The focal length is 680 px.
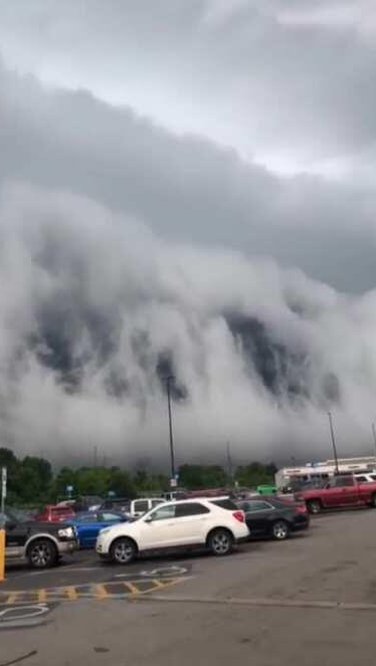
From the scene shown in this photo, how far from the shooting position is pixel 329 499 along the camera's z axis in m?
34.8

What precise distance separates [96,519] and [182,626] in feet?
53.0

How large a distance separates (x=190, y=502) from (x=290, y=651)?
1180 cm

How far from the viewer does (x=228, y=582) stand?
13.0 meters

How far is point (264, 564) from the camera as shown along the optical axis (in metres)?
15.5

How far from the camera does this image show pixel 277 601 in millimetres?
10437

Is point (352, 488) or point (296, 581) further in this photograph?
point (352, 488)

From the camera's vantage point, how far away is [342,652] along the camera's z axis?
7.00 metres

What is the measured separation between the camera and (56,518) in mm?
30799

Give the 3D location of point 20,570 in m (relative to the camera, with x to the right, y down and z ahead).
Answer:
(-4.64, 6.58, 18.92)

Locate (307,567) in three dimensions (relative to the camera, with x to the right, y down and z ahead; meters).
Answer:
(2.51, 4.95, 14.37)

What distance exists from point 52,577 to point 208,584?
16.8ft

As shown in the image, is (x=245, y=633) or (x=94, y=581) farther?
(x=94, y=581)

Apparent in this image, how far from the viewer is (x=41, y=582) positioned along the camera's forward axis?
15510mm

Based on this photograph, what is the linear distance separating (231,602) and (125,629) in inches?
91.3

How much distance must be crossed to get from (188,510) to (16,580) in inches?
190

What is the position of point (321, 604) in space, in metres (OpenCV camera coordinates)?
(1.94, 3.97, 9.94)

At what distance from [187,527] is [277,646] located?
432 inches

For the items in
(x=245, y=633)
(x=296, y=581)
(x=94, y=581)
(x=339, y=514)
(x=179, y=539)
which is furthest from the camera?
(x=339, y=514)

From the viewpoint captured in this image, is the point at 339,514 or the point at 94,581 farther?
the point at 339,514

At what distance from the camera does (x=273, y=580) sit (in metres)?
12.8

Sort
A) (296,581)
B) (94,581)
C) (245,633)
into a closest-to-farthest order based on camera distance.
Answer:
(245,633), (296,581), (94,581)

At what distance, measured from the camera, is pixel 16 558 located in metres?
18.6
